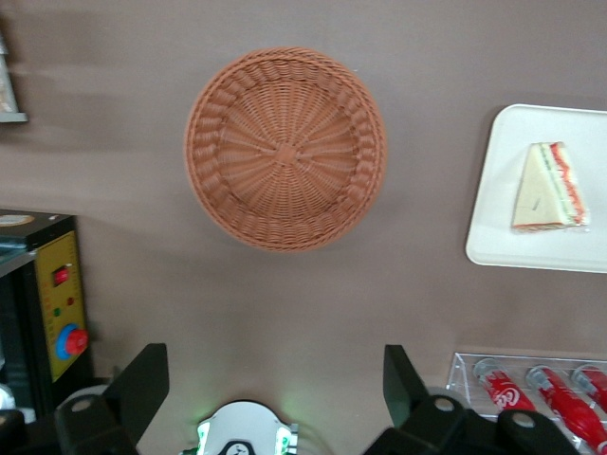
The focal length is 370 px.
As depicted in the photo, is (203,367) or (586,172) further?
(203,367)

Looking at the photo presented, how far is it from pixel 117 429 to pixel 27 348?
1.935 feet

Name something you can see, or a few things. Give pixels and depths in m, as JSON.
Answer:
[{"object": "reddish-brown wicker basket", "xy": [285, 149], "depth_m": 0.571}, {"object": "black machine", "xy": [47, 294], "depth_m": 0.553}, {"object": "tray", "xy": [502, 232], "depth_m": 0.626}]

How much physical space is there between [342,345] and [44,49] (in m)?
0.69

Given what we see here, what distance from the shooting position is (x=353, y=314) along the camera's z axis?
678mm

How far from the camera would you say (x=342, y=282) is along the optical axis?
658mm

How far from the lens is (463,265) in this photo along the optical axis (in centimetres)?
64.9

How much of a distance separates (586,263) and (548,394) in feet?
0.80

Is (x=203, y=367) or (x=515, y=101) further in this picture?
(x=203, y=367)

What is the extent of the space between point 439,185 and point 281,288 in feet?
1.06

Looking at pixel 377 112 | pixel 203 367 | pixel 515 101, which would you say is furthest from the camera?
pixel 203 367

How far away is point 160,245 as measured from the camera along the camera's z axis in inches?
25.04

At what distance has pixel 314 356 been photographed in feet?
2.32

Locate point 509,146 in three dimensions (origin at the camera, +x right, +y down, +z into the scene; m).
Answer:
(0.325, -0.137, 0.583)

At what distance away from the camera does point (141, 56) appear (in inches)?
21.43

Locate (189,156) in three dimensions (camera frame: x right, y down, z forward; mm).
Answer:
(-170, -110, 534)

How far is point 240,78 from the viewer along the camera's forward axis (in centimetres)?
51.7

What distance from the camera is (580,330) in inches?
27.15
